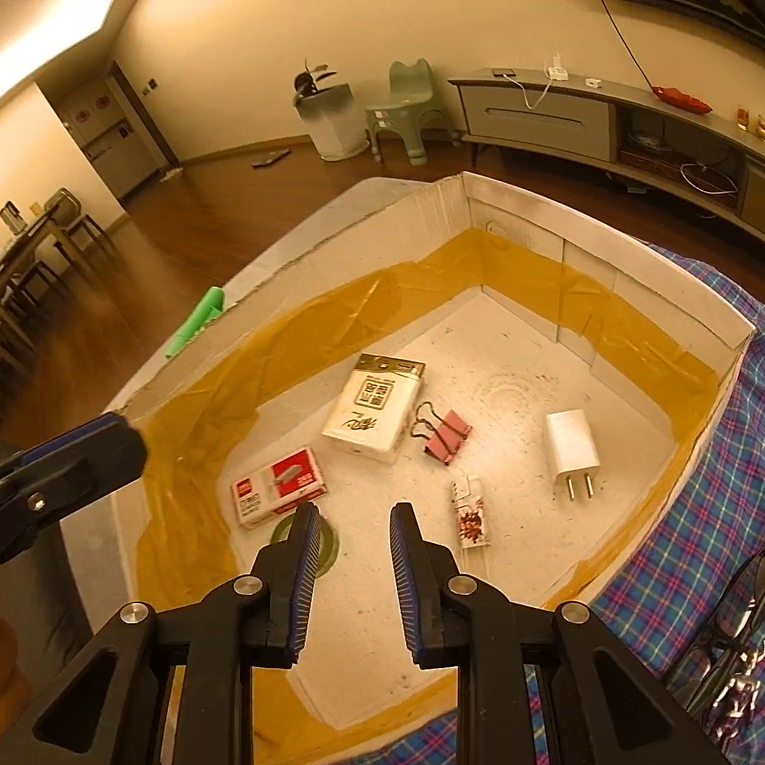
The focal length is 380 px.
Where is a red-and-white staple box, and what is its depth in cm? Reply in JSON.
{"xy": [276, 488], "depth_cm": 26.7}
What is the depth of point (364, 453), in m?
0.266
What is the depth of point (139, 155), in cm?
357.6
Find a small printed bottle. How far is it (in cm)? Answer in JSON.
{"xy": [469, 515], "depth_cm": 21.6}
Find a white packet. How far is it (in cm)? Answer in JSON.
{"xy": [374, 408], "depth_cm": 26.3}
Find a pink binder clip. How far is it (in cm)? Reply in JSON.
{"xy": [445, 434], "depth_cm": 25.0}
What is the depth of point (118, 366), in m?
1.425
